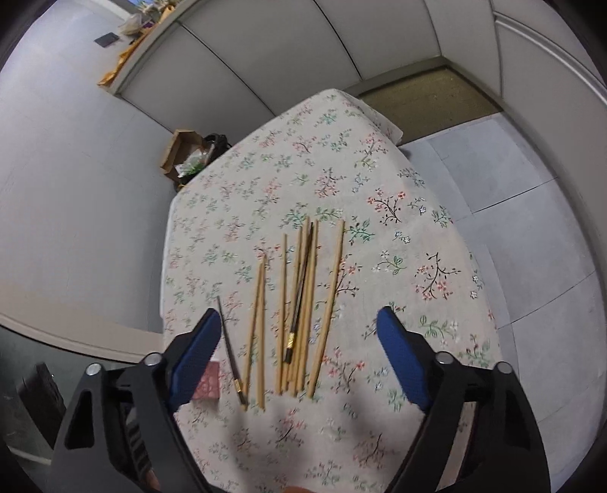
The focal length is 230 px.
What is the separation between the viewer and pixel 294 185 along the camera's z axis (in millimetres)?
393

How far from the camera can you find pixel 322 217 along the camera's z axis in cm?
34.2

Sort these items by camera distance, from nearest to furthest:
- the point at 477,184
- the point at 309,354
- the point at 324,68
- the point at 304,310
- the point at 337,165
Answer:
the point at 309,354 → the point at 304,310 → the point at 337,165 → the point at 477,184 → the point at 324,68

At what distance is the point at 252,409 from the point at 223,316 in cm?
16.8

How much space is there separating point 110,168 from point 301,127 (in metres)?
0.651

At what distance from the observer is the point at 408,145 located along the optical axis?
653mm

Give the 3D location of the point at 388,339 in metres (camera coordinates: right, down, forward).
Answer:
(0.043, 0.042, 0.101)

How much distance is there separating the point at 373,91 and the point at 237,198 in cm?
81.8

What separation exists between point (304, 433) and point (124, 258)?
66.0 centimetres

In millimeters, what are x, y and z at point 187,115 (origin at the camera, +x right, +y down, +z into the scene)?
(-476, -578, 789)

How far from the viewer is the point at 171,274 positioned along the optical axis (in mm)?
506

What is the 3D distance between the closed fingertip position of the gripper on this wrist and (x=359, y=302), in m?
0.158

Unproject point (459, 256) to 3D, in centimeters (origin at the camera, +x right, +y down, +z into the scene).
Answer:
(18.0, 0.6, 21.8)

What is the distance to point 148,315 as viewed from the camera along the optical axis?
0.578 metres

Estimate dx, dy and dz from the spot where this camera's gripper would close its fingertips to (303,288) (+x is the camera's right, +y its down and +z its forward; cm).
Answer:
(0.4, 1.4, 18.4)

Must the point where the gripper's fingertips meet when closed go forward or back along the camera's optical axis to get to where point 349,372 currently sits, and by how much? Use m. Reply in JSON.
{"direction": "forward", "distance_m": 0.113}

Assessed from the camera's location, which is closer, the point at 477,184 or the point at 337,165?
the point at 337,165

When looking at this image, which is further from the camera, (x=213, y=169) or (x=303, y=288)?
(x=213, y=169)

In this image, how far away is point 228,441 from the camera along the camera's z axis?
0.922 feet

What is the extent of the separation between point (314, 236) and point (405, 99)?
80.3 centimetres

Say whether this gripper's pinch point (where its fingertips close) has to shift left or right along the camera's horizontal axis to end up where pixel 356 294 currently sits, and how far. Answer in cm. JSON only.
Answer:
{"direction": "right", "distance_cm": 6.9}

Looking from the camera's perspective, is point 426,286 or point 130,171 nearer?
point 426,286

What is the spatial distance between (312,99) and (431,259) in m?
0.436

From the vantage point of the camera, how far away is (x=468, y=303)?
195 millimetres

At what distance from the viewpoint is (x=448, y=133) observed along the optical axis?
22.88 inches

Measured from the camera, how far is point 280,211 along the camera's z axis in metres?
0.391

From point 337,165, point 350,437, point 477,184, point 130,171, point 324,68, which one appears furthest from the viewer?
point 324,68
